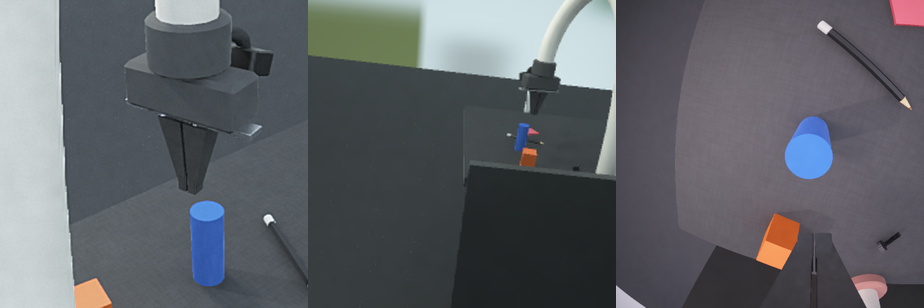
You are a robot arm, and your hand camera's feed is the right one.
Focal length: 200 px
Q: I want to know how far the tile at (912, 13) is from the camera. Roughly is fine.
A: About 14 centimetres
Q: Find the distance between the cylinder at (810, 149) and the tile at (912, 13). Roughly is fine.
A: About 20 centimetres
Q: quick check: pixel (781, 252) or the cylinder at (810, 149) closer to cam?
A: The cylinder at (810, 149)
